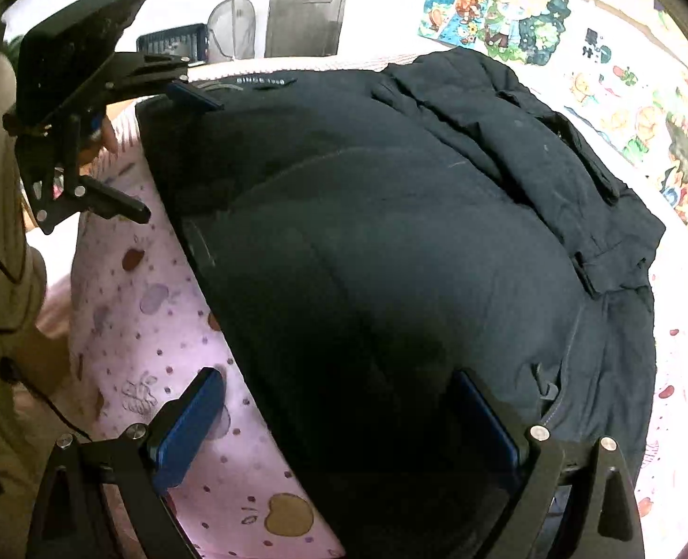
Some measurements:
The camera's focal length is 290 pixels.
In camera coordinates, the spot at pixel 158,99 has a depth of 18 centimetres.
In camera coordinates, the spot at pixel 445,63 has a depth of 40 centimetres.
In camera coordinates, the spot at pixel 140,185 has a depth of 15 centimetres.
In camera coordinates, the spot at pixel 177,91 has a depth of 17 centimetres.
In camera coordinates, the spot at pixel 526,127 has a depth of 23 centimetres.
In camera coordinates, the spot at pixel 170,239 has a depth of 14 centimetres.
